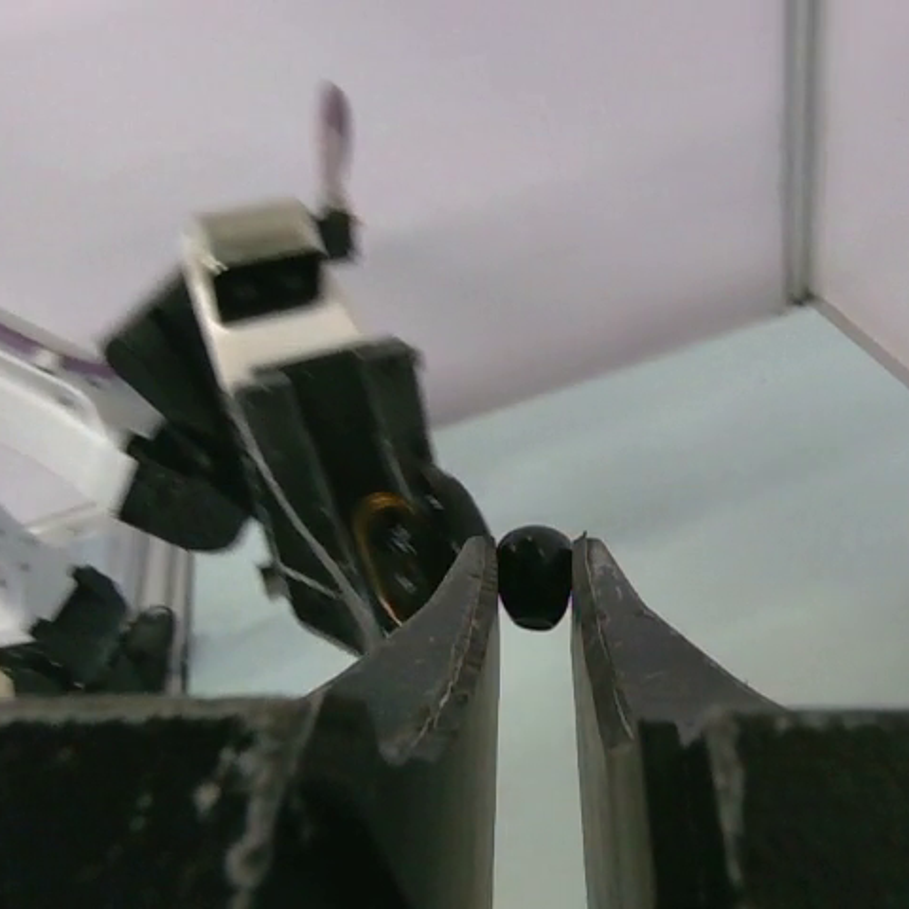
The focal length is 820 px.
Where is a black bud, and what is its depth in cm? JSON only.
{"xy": [534, 578], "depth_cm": 14.0}
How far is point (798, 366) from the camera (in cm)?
84.7
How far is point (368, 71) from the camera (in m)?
0.710
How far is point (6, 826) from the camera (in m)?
0.031
